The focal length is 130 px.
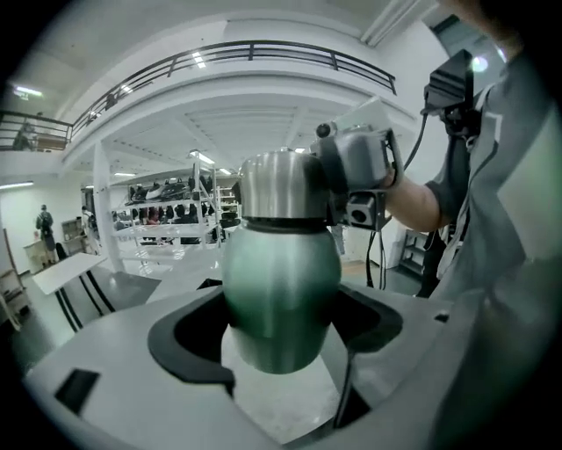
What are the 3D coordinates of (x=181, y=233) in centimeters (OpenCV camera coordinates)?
(-127.8, 15.2, 149.0)

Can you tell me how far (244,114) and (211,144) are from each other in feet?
4.93

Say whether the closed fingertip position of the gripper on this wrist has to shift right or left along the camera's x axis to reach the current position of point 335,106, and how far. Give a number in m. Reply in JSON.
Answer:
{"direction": "right", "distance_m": 0.739}

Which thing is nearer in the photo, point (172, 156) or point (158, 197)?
point (158, 197)

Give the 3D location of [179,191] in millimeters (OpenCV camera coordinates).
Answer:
(-1357, -415, 1526)

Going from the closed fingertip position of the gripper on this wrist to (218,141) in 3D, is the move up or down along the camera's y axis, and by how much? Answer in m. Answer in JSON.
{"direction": "up", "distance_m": 2.125}

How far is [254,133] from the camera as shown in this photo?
2689 millimetres

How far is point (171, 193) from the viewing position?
143.8cm

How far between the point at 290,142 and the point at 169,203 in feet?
9.14

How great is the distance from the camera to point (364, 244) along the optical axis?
254.5 cm

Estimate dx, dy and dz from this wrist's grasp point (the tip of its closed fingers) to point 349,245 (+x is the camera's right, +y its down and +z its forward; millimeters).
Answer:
(1795, 563, 3027)

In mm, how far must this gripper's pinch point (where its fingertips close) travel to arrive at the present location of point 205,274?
786

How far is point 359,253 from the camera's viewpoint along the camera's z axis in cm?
272.3

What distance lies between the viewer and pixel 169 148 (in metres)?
2.74

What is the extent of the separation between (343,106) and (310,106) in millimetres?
448

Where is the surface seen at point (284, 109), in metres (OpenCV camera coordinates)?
(0.088, -1.868, 1.812)

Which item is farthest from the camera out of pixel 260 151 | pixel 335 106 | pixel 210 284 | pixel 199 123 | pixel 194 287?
pixel 260 151

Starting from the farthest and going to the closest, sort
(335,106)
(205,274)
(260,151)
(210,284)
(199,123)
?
(260,151), (199,123), (335,106), (205,274), (210,284)

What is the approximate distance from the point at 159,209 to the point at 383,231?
4.07 meters

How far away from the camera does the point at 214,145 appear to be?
3.13m

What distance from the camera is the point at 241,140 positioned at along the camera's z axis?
3.02 meters

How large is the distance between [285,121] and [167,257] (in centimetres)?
316.3

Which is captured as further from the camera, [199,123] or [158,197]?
[199,123]

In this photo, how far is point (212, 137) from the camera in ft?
8.69

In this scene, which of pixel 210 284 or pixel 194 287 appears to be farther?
pixel 194 287

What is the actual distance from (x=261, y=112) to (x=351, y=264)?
338.8 cm

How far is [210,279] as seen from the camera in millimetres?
481
